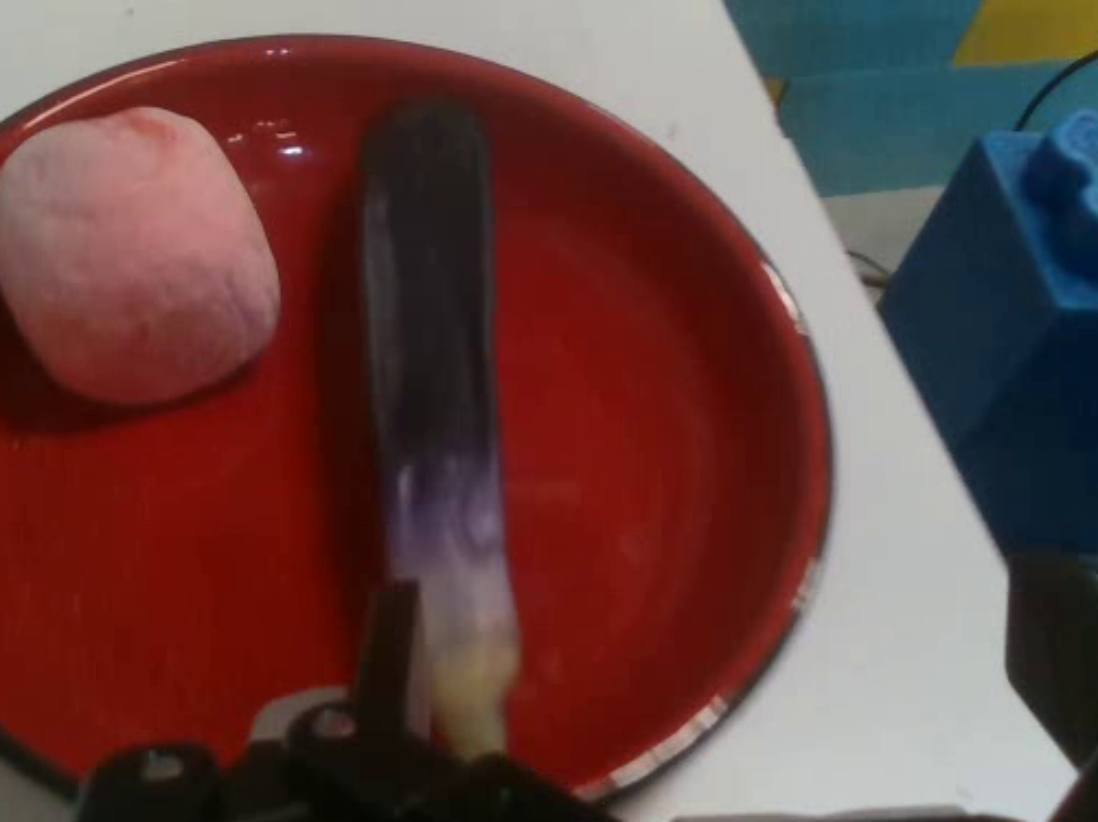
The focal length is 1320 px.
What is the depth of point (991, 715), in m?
0.33
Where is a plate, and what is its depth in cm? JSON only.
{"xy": [101, 579], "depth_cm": 31.9}
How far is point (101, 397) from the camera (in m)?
0.34
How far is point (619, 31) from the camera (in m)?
0.48
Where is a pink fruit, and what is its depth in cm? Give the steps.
Position in the image: (126, 237)
Endpoints: (73, 122), (188, 390)
Span in the image = √((188 - 73)² + (390 - 122)²) = 292 px
Actual span ≈ 7.3 cm
Distance from the camera = focal length · actual span / span in the image = 1320 · 7.3 / 292 = 33.0 cm
